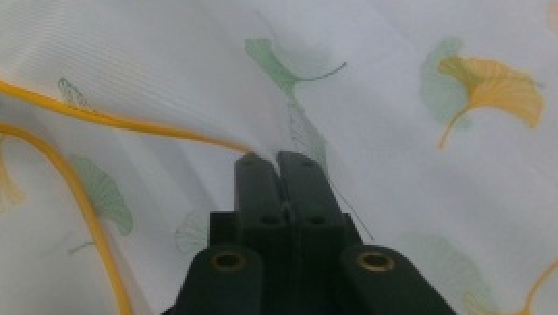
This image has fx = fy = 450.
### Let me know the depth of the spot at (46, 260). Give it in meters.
approx. 0.223 m

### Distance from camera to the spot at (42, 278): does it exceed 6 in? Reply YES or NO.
YES

